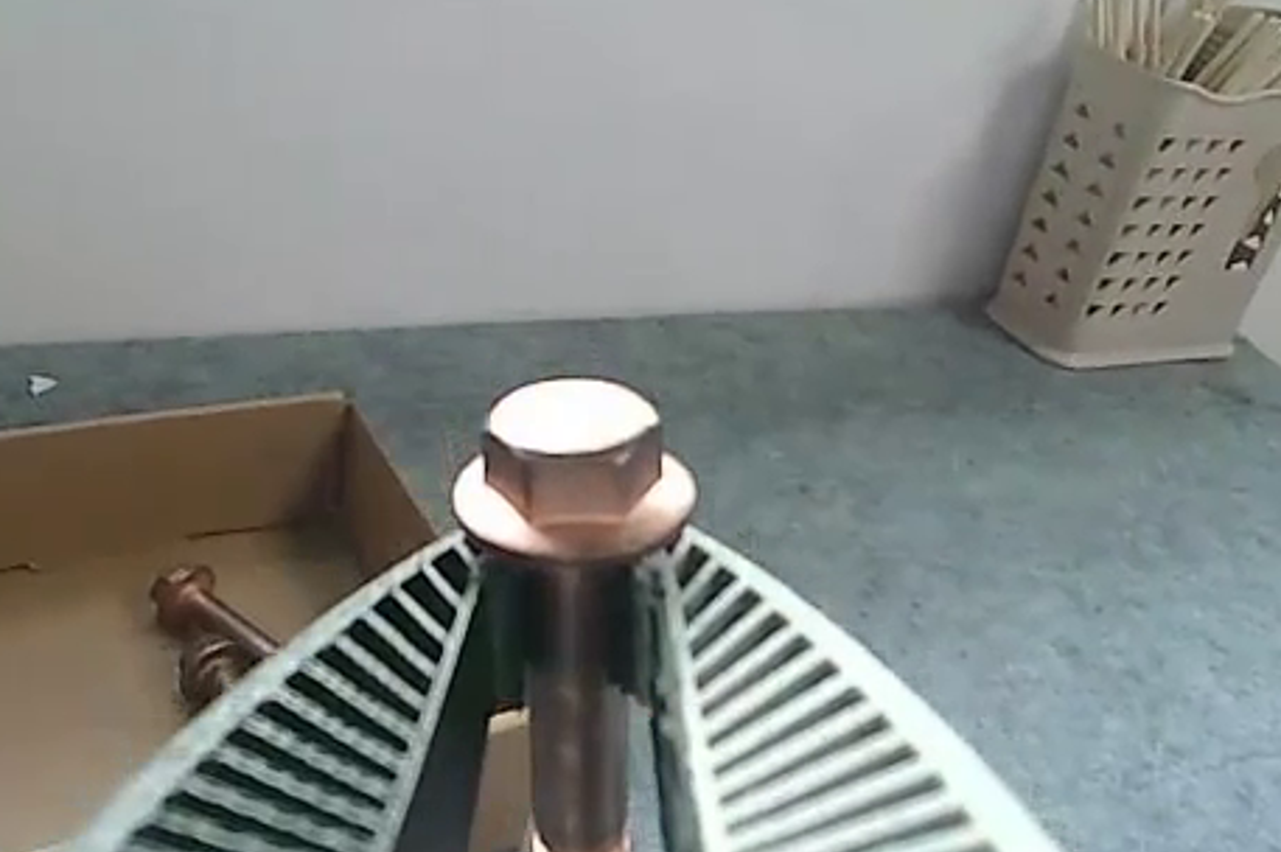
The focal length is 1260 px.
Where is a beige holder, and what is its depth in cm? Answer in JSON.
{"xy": [1170, 191], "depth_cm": 62.7}
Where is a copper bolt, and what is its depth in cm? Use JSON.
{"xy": [183, 598], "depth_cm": 37.8}
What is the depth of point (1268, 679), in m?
0.476
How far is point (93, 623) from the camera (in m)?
0.379
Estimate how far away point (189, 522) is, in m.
0.413
